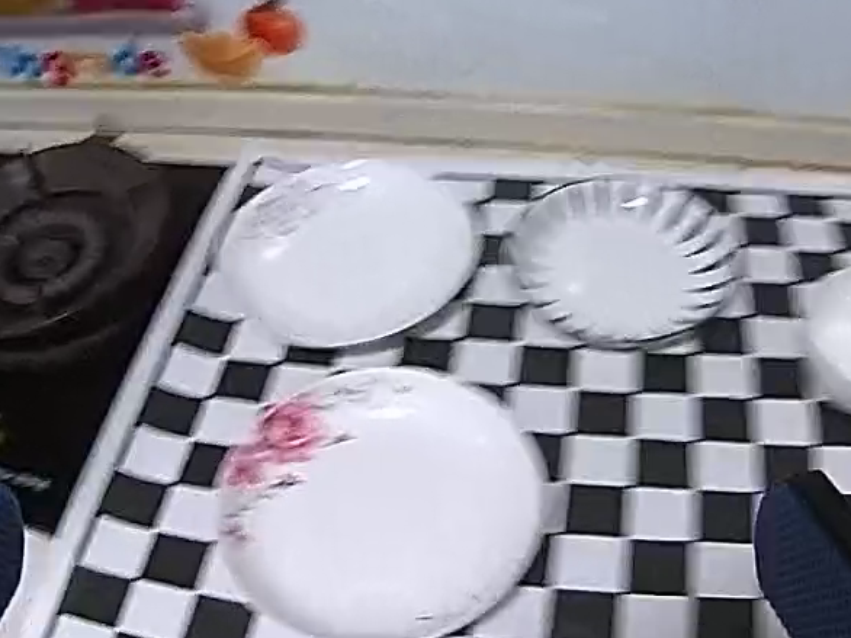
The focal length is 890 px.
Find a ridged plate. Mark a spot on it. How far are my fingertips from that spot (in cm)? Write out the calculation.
Where the fingertips would meet: at (385, 448), depth ≈ 13.1 cm
Ridged plate: at (625, 259), depth ≈ 71.2 cm
Forward = object depth - fingertip depth = 71.2 - 13.1 = 58.1 cm
Right of the fingertips ≈ 19.6 cm
Down from the fingertips ≈ 0.1 cm
Distance = sqrt(forward^2 + right^2 + down^2) = sqrt(58.1^2 + 19.6^2 + 0.1^2) = 61.3 cm
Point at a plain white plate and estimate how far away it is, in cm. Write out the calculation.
Pixel: (349, 252)
Edge pixels: (232, 274), (478, 236)
Apparent span = sqrt((478 - 232)^2 + (274 - 236)^2) = 249 px
Physical span ≈ 20.6 cm
Depth = focal length * physical span / apparent span = 890 * 20.6 / 249 = 73.6 cm
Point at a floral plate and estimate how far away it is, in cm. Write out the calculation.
Pixel: (382, 525)
Edge pixels: (221, 515), (547, 503)
Apparent span = sqrt((547 - 221)^2 + (515 - 503)^2) = 326 px
Physical span ≈ 20.9 cm
Depth = focal length * physical span / apparent span = 890 * 20.9 / 326 = 57.1 cm
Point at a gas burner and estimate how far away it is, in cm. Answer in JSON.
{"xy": [34, 266], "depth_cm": 74.7}
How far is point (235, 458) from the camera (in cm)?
57.3
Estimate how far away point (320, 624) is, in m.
0.502
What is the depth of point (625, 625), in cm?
48.2
